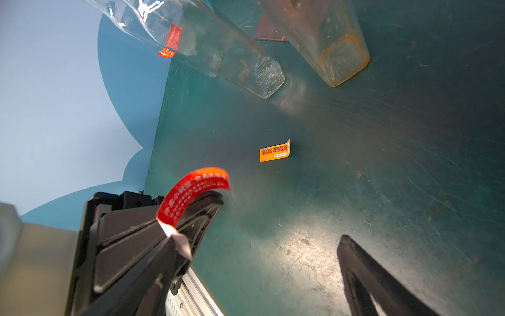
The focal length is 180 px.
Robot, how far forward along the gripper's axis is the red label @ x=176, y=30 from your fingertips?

around 15.7 cm

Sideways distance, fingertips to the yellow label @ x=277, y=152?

3.9 cm to the right

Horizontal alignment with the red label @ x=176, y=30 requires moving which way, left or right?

left

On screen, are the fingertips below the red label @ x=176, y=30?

yes

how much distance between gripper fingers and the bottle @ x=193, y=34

around 20.8 cm

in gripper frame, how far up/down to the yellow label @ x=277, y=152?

4.3 cm down

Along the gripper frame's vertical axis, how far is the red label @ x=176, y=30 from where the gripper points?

10.9 cm up

